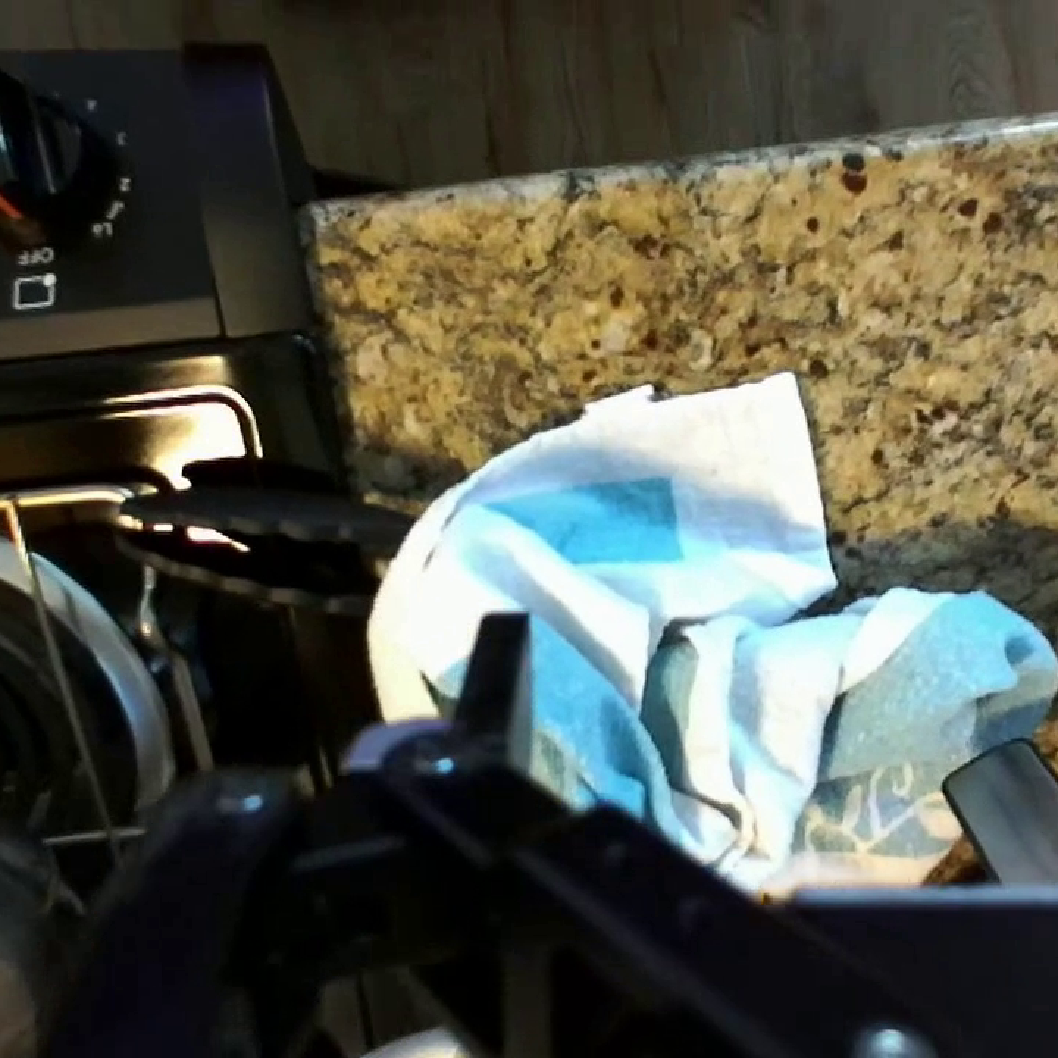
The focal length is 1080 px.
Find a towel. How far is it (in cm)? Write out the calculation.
Position in the image: (767, 729)
Edge pixels: (458, 485), (998, 740)
Size in pixels = √((998 − 458)² + (740 − 485)²) = 597 px
Actual size ≈ 20.6 cm
Distance = focal length × actual size ÷ size in pixels = 1080 × 20.6 ÷ 597 = 37.3 cm
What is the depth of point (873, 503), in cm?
40.2
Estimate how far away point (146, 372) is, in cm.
37.1
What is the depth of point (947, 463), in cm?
39.8
